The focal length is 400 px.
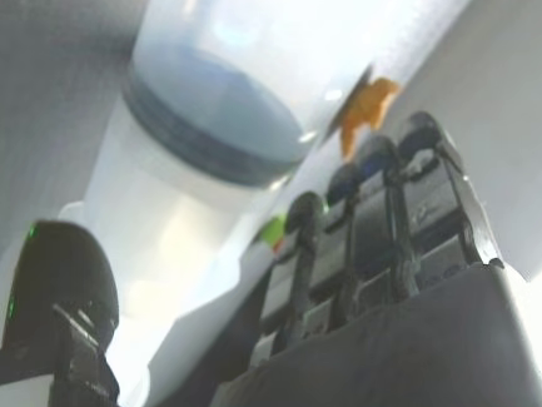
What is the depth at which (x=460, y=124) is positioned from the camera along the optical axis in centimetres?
52.9

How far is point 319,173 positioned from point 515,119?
276mm

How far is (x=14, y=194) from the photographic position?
16.3 centimetres

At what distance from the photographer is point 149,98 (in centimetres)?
13.5

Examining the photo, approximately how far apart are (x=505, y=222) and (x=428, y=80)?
223mm

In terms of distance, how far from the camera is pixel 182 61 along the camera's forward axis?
0.444ft

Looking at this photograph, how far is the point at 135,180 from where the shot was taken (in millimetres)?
144

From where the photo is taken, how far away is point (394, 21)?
297mm

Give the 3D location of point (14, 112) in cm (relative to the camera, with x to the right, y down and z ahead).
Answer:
(-8.0, -2.8, 14.0)

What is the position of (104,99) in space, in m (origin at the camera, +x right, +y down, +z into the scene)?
(-0.060, -0.037, 0.162)

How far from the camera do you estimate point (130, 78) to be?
14.3 centimetres

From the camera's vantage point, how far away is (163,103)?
0.133 meters

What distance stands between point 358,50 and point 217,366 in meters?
0.643

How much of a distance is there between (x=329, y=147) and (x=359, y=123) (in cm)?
5.2

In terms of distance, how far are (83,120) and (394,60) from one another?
0.914 ft

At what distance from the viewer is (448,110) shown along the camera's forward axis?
0.530 meters

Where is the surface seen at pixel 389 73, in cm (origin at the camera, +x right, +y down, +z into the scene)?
(10.6, -11.5, 36.8)

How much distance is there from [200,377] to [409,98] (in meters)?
0.603
